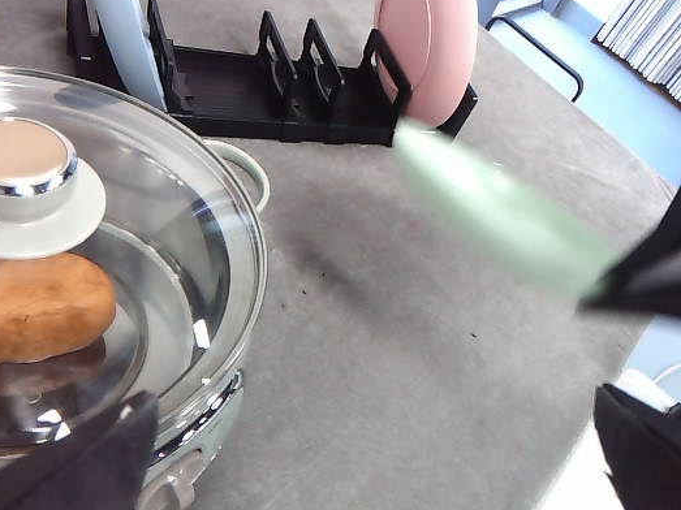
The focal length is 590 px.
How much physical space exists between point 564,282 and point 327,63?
0.399 metres

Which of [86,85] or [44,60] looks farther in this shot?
[44,60]

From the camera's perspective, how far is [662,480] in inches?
3.38

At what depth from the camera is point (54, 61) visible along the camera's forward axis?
0.590 m

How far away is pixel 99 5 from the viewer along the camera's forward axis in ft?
1.486

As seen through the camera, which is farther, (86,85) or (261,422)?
(261,422)

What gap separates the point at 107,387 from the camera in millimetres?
386

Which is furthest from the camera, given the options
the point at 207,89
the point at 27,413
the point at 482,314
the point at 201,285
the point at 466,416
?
the point at 207,89

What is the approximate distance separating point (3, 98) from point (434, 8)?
387 mm

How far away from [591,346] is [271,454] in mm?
356

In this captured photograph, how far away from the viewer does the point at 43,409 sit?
365 millimetres

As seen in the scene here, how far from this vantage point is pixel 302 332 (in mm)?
488

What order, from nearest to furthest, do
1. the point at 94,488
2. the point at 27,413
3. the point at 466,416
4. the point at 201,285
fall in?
1. the point at 94,488
2. the point at 27,413
3. the point at 201,285
4. the point at 466,416

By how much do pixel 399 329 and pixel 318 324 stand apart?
0.245 feet

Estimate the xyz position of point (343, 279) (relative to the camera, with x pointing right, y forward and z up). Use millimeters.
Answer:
(2, 537, -22)

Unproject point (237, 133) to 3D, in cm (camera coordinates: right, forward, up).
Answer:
(-10.3, 60.6, 12.2)

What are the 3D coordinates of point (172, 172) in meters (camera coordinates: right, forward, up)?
(-0.107, 0.388, 0.053)

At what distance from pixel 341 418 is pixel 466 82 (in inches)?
14.43

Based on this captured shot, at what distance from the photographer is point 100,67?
0.511m

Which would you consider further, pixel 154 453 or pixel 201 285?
pixel 201 285

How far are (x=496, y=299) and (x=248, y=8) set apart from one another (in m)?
0.492

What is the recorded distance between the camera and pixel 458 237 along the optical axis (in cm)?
62.9

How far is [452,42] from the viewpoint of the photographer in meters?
0.575
